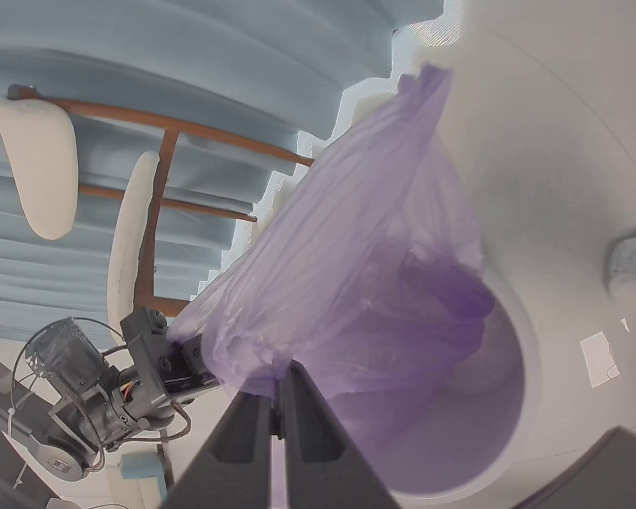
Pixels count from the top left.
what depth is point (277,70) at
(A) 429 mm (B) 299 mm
(A)
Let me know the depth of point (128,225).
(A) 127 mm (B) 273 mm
(B)
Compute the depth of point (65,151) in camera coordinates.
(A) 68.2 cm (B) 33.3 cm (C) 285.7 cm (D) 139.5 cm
(B)
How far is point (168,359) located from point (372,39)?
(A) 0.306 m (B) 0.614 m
(B)
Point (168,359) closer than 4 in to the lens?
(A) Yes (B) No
(B)
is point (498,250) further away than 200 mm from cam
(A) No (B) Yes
(B)
